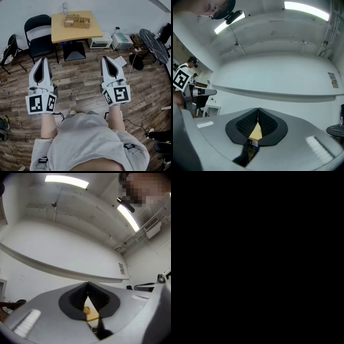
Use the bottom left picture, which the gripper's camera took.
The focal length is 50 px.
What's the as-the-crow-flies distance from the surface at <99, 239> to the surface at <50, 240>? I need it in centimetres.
190
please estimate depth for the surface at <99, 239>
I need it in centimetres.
215
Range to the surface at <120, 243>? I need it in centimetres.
218
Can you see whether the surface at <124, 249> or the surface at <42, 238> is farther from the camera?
surface at <124, 249>
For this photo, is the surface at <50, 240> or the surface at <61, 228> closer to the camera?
surface at <50, 240>
